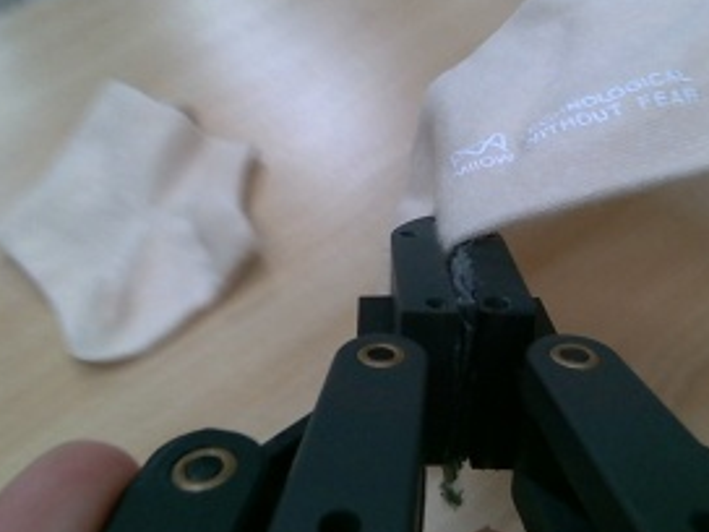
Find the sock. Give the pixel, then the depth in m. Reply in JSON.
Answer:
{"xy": [681, 89], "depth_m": 0.082}

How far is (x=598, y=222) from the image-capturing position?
0.522 feet

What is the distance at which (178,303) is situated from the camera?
18.4 cm

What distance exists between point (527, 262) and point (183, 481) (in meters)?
0.123

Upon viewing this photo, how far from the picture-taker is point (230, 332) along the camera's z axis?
0.174 metres

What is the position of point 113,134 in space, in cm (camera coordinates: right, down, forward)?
(-9.2, -5.1, 22.1)

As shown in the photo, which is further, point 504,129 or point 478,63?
point 478,63

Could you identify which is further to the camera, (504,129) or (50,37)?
(50,37)

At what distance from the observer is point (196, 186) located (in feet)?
0.689

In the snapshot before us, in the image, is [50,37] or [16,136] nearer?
[16,136]

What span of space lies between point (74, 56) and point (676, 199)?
320 mm

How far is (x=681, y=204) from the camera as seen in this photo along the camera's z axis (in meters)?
0.155

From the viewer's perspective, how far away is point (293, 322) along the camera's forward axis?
0.556 ft

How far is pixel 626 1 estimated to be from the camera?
10.1 centimetres

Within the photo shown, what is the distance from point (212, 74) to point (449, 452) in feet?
0.773

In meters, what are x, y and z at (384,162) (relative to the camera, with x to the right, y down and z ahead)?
(0.011, -0.037, 0.201)

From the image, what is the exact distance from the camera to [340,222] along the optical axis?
18.9cm

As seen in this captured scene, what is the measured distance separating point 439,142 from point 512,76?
1.9cm
